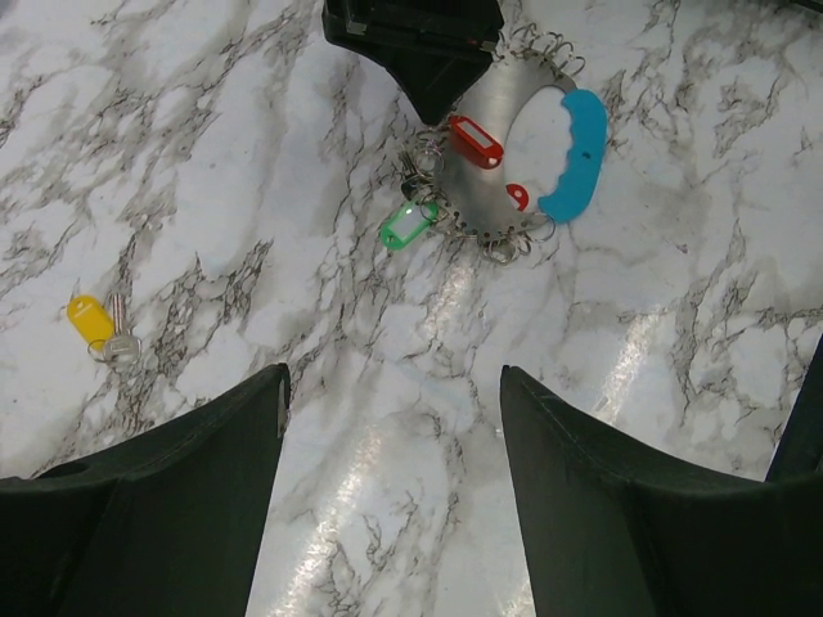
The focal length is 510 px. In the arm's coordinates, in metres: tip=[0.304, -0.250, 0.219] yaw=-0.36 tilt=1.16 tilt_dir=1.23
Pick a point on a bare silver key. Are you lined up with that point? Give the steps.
Bare silver key: at (121, 350)
Where the gripper would land, going straight down: (421, 424)
Gap right in the image ~ -0.213 m
Gap up in the image ~ 0.053 m
Image right, in the arm's axes = (cos(yaw), sin(yaw)) = (cos(-0.36), sin(-0.36)) = (0.936, -0.352)
Image up, in the arm's axes = (-sin(yaw), cos(yaw)) = (0.352, 0.936)
Move = gap right * image right + gap up * image up = -0.213 * (0.936, -0.352) + 0.053 * (0.352, 0.936) = (-0.181, 0.125) m
Target = tip + move = (0.304, -0.250) + (-0.181, 0.125) = (0.123, -0.125) m
Distance to move = sqrt((-0.181)**2 + 0.125**2) = 0.220 m
Lined up (within 0.02 m)? 0.220 >= 0.02, so no
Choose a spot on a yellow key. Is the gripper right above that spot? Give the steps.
Yellow key: at (90, 318)
Where the gripper would land, going straight down: (421, 424)
Gap right in the image ~ -0.241 m
Gap up in the image ~ 0.077 m
Image right, in the arm's axes = (cos(yaw), sin(yaw)) = (cos(-0.36), sin(-0.36)) = (0.936, -0.352)
Image up, in the arm's axes = (-sin(yaw), cos(yaw)) = (0.352, 0.936)
Move = gap right * image right + gap up * image up = -0.241 * (0.936, -0.352) + 0.077 * (0.352, 0.936) = (-0.198, 0.157) m
Target = tip + move = (0.304, -0.250) + (-0.198, 0.157) = (0.106, -0.093) m
Distance to move = sqrt((-0.198)**2 + 0.157**2) = 0.253 m
Lined up (within 0.02 m)? 0.253 >= 0.02, so no
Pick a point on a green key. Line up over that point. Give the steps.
Green key: at (409, 221)
Where the gripper would land, going straight down: (421, 424)
Gap right in the image ~ -0.007 m
Gap up in the image ~ 0.148 m
Image right, in the arm's axes = (cos(yaw), sin(yaw)) = (cos(-0.36), sin(-0.36)) = (0.936, -0.352)
Image up, in the arm's axes = (-sin(yaw), cos(yaw)) = (0.352, 0.936)
Move = gap right * image right + gap up * image up = -0.007 * (0.936, -0.352) + 0.148 * (0.352, 0.936) = (0.046, 0.141) m
Target = tip + move = (0.304, -0.250) + (0.046, 0.141) = (0.350, -0.109) m
Distance to move = sqrt(0.046**2 + 0.141**2) = 0.148 m
Lined up already (within 0.02 m)? 0.148 >= 0.02, so no
